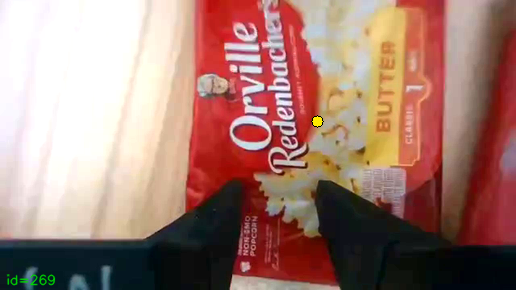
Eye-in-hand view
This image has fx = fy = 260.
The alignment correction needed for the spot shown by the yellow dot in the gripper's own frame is 1 centimeter right and 3 centimeters up.
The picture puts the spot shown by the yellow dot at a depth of 10 centimeters.
